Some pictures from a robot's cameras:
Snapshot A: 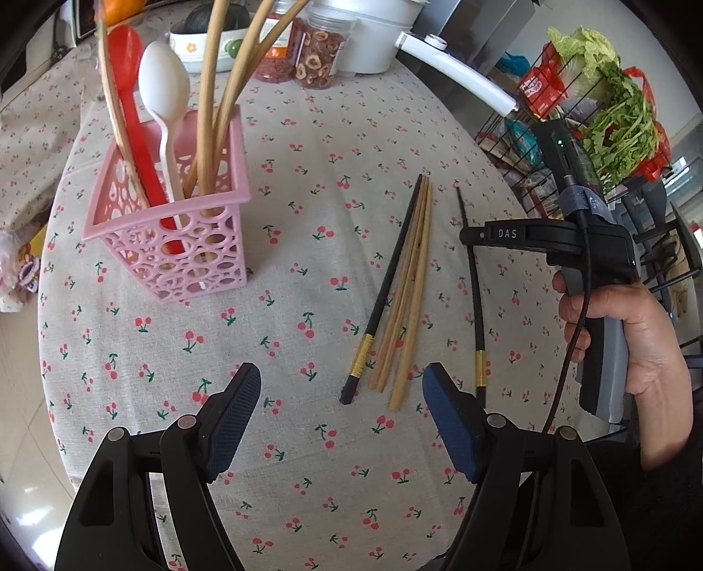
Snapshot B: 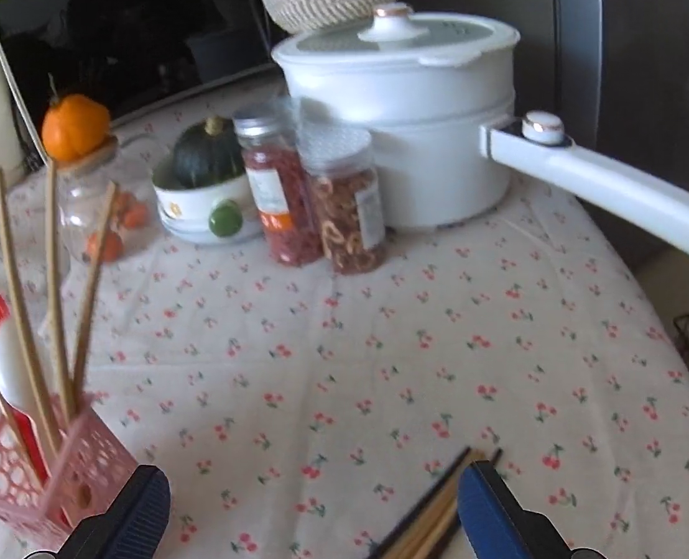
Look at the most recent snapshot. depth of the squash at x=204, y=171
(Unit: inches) Approximately 17.8 inches
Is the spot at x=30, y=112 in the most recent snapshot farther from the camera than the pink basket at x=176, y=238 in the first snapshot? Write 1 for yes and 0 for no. 1
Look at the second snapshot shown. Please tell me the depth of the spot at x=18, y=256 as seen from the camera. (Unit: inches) Approximately 22.8 inches
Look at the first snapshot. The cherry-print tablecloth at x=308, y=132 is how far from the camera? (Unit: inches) Approximately 10.1 inches
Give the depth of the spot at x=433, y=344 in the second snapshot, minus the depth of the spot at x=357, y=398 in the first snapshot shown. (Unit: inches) 6.3 inches
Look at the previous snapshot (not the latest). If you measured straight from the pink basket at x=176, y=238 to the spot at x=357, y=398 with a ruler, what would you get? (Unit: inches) Approximately 5.9 inches
